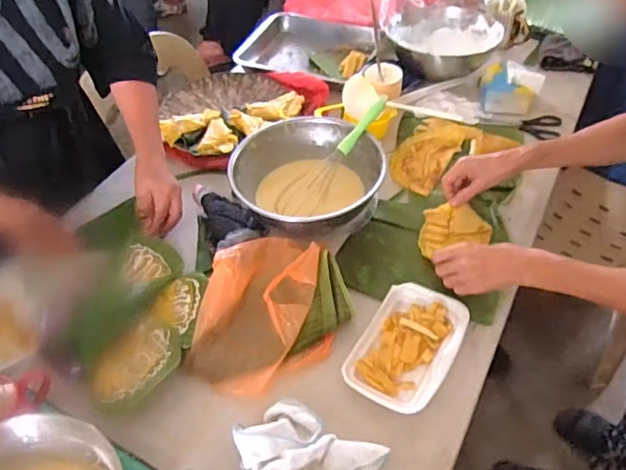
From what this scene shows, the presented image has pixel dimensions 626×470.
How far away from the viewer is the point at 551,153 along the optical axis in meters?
0.82

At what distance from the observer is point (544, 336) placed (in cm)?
143.4

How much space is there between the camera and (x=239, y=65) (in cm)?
122.7

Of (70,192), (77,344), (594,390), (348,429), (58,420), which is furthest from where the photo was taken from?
(594,390)

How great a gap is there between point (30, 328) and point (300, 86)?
695 millimetres

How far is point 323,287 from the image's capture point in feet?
2.40

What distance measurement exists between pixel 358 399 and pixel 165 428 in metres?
0.25

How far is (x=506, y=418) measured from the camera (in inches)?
55.27

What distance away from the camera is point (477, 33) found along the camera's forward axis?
119.5 centimetres

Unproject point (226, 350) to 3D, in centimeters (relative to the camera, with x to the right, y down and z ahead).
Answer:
(-11.4, 15.1, 69.2)

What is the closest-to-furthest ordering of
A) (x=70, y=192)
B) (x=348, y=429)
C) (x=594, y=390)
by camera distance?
1. (x=348, y=429)
2. (x=70, y=192)
3. (x=594, y=390)

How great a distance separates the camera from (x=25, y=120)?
2.757ft

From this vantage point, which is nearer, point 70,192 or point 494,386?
point 70,192

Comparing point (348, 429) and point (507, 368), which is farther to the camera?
point (507, 368)

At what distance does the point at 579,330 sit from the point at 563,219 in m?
0.31

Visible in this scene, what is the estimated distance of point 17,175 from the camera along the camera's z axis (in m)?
0.84

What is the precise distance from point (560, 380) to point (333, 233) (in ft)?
3.02

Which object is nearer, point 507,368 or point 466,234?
point 466,234

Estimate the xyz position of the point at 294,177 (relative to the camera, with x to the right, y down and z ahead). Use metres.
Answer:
(-0.032, -0.100, 0.914)

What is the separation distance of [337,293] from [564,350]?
96.8cm

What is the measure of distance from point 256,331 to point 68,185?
469 millimetres

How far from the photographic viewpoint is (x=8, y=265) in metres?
0.80

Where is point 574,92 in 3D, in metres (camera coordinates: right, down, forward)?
(0.556, -0.302, 1.116)
